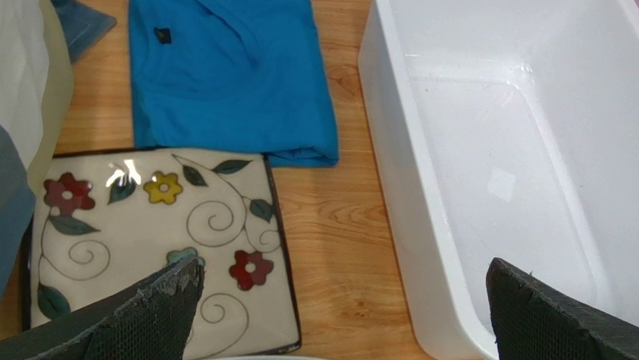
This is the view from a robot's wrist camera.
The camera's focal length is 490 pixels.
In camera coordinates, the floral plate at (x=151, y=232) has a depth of 0.46 metres.
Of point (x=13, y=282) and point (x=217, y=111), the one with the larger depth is point (x=217, y=111).
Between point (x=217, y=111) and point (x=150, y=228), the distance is 0.14 metres.
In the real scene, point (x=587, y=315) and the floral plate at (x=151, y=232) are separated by 0.42 metres, point to point.
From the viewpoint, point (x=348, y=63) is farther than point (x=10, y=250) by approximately 0.24 metres.
